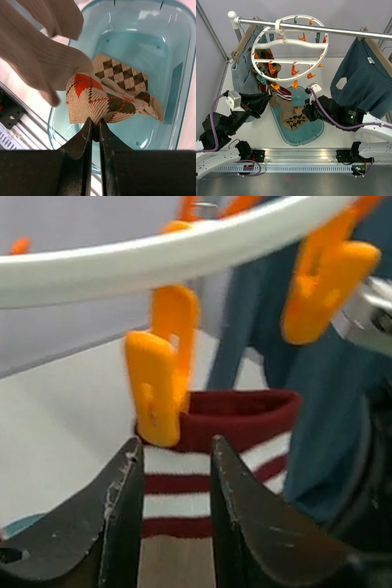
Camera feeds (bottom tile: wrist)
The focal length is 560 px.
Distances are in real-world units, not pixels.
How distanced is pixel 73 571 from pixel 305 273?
0.174 meters

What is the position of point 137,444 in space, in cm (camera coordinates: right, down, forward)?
(-1.5, 1.4, 14.8)

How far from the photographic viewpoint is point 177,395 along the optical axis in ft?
0.571

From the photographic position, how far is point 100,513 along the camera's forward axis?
9.4cm

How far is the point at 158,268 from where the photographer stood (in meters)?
0.152

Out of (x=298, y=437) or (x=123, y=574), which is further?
(x=298, y=437)

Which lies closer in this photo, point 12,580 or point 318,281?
point 12,580

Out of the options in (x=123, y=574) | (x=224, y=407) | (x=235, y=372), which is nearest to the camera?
(x=123, y=574)

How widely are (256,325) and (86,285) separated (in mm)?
463

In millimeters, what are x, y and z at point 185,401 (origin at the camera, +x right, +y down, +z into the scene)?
(-4, 3, 184)

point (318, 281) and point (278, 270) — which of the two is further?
point (278, 270)

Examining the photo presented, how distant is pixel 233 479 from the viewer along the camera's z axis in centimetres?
11.3

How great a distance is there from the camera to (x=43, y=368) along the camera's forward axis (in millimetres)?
887

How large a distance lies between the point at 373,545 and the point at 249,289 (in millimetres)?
307

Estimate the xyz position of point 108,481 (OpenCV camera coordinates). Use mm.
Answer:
(-18, 18, 111)

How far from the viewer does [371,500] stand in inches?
11.29

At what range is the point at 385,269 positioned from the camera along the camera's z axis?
50.0 centimetres

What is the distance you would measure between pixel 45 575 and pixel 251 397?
155mm

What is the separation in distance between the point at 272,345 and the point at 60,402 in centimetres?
35.9

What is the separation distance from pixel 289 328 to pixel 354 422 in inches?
15.88

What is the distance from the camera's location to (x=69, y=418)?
0.797 metres

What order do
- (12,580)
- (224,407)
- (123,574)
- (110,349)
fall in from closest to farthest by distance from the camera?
1. (12,580)
2. (123,574)
3. (224,407)
4. (110,349)

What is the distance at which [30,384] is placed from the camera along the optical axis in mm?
851
